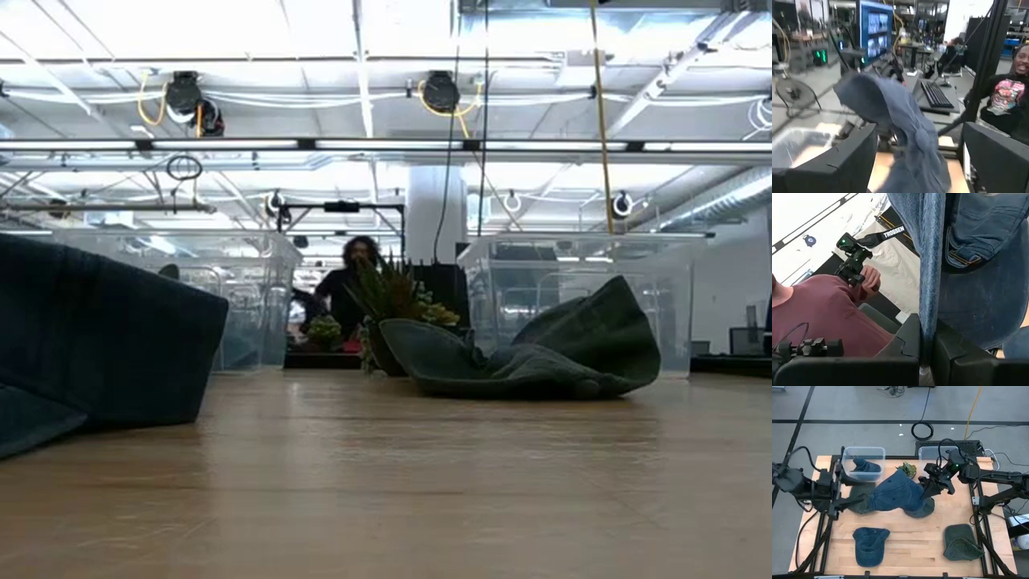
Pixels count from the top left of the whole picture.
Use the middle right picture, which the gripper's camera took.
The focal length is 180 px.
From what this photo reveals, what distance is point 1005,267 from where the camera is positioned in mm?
154

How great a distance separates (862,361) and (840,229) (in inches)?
126.42

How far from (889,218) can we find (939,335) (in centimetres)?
301.3

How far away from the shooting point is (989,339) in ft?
0.50

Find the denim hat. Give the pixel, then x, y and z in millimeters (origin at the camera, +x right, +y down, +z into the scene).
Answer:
(927, 309), at (12, 9, 79)

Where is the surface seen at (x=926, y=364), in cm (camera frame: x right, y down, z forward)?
(1.3, 3.6, 8.6)

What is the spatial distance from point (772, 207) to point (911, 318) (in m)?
3.09

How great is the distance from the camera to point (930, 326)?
83 mm

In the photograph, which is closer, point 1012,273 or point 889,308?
point 1012,273

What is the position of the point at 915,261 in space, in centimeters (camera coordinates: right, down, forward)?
(23.4, -43.7, 283.6)

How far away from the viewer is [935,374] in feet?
0.25

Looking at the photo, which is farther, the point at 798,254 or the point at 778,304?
the point at 798,254

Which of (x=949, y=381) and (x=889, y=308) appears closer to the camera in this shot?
(x=949, y=381)

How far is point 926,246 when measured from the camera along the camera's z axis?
79 millimetres

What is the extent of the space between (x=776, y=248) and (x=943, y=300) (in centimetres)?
286.6

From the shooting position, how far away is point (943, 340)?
70 mm

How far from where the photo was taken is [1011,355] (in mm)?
478

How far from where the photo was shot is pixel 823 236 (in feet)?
9.06
